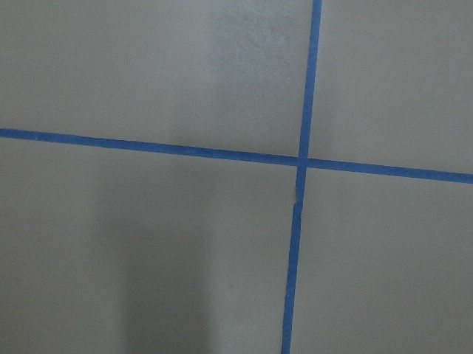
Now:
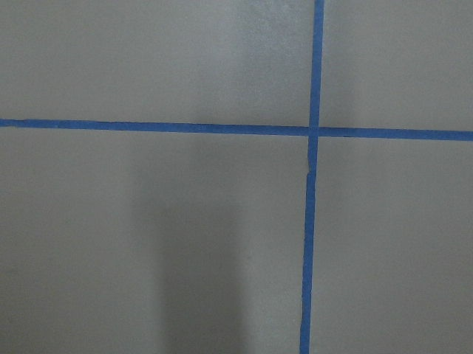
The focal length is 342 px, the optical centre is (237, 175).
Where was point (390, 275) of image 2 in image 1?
[369, 308]
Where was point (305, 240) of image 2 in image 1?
[289, 270]
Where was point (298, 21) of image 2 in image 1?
[293, 53]
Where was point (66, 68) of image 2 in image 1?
[51, 78]
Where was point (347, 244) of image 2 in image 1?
[330, 276]
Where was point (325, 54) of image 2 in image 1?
[317, 88]
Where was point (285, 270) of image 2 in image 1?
[267, 300]
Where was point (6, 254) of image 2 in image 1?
out of view
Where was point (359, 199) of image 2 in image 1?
[343, 232]
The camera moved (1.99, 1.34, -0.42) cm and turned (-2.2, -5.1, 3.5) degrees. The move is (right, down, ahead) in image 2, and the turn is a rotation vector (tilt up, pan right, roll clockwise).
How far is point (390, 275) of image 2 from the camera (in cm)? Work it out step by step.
Same point in image 1: (369, 308)
Lens distortion: small
Corrected for the turn = (369, 308) rotated by (2.2, 5.1, -3.5) degrees = (411, 289)
Disparity in x = 411 − 390 = 21 px
Pixels from centre = 411 − 237 = 174 px
Depth = (focal length × move right − pixels from centre × move ahead) / disparity = (342 × 1.99 − 174 × (-0.42)) / 21 = (680.58 − (-73.08)) / 21 = 753.66 / 21 = 35.9 cm
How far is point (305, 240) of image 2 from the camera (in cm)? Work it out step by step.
Same point in image 1: (289, 270)
Lens distortion: small
Corrected for the turn = (289, 270) rotated by (2.2, 5.1, -3.5) degrees = (325, 253)
Disparity in x = 325 − 305 = 20 px
Pixels from centre = 325 − 237 = 88 px
Depth = (focal length × move right − pixels from centre × move ahead) / disparity = (342 × 1.99 − 88 × (-0.42)) / 20 = (680.58 − (-36.96)) / 20 = 717.54 / 20 = 35.9 cm
